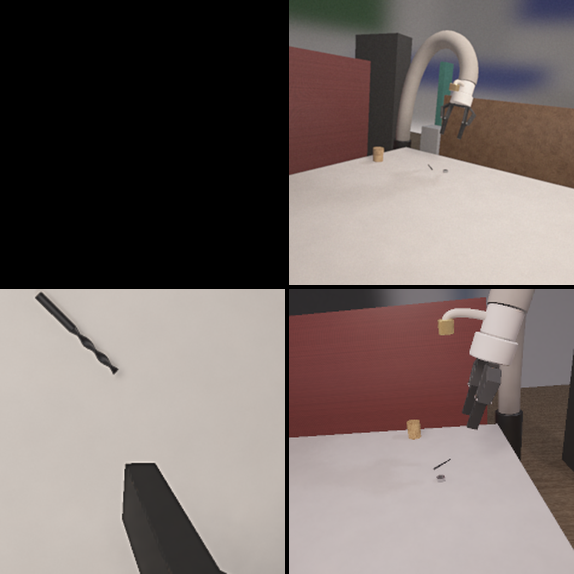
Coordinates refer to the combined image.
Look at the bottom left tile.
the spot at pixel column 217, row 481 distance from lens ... 12 in
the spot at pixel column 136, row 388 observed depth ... 11 in
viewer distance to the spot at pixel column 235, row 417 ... 12 in
